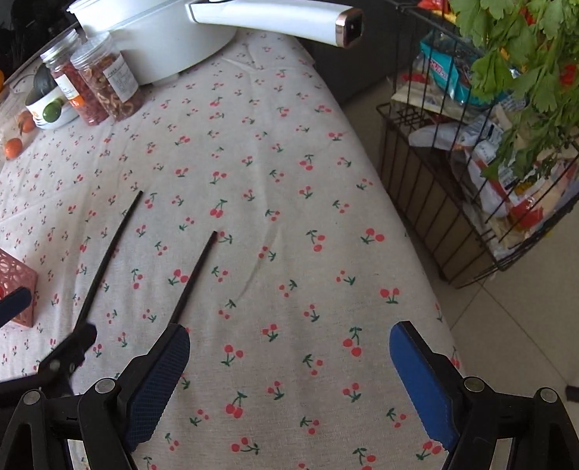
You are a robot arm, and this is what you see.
<question>What depth does the camera see the surface at (x=348, y=433) at?
a. 30.0 cm
b. 14.5 cm
c. 62.4 cm
d. 7.0 cm</question>
<answer>b.</answer>
<question>What distance is the surface at (x=102, y=181) from the camera at?
a. 13.3 cm
b. 28.1 cm
c. 125.3 cm
d. 59.3 cm</question>
<answer>b.</answer>
<question>How far apart, point to point, are the surface at (x=92, y=117) and the surface at (x=324, y=4)?
a. 34.6 cm
b. 21.7 cm</question>
<answer>a.</answer>
<question>What's the distance between the surface at (x=264, y=291) and the surface at (x=104, y=334)?
a. 5.2 cm
b. 8.7 cm
c. 24.7 cm
d. 14.6 cm</question>
<answer>d.</answer>
<question>Can you tell me which is farther away, the surface at (x=264, y=291) or the surface at (x=357, y=341)?
a. the surface at (x=357, y=341)
b. the surface at (x=264, y=291)</question>
<answer>b.</answer>
